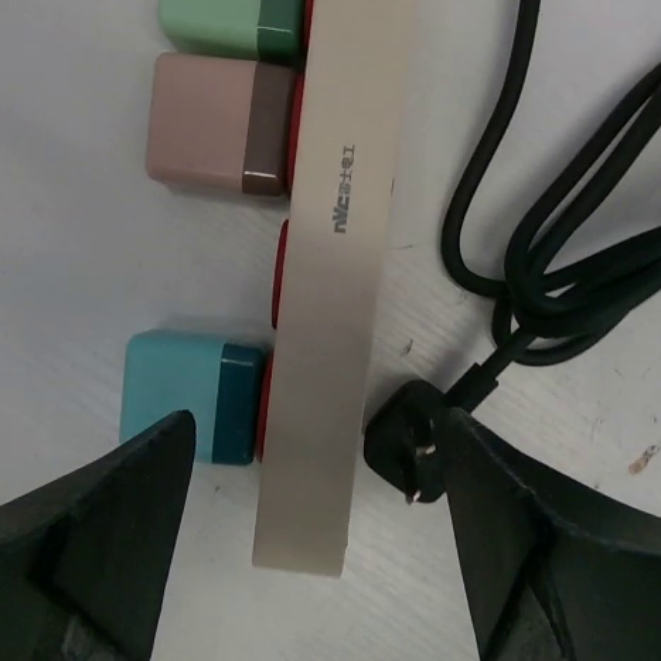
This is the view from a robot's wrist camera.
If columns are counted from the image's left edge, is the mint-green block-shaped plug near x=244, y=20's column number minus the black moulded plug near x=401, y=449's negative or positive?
negative

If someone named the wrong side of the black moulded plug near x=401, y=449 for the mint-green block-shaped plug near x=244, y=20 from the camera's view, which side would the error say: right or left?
right

